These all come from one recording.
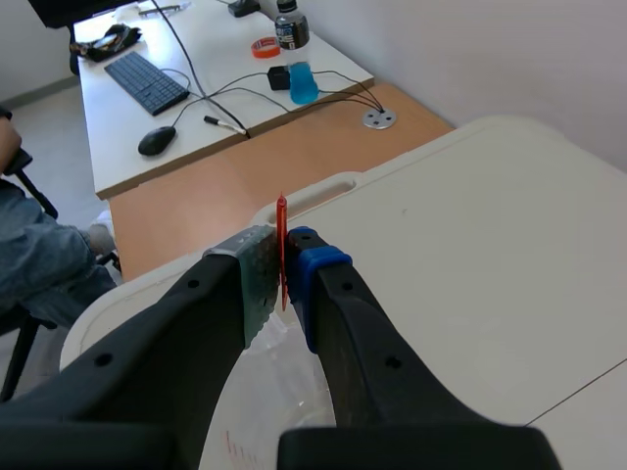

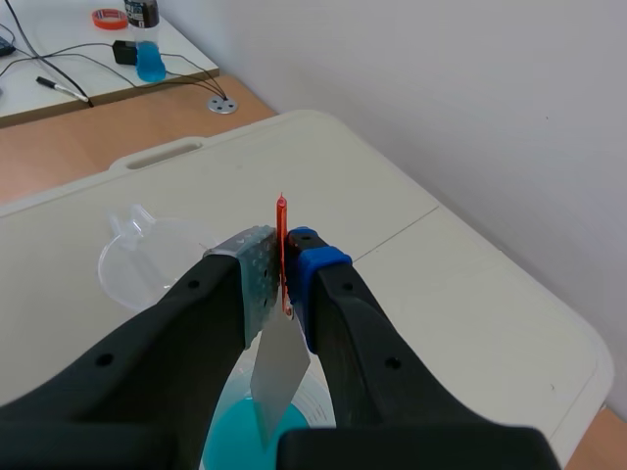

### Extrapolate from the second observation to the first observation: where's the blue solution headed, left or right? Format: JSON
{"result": "right"}

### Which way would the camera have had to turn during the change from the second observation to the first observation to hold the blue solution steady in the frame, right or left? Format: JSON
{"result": "right"}

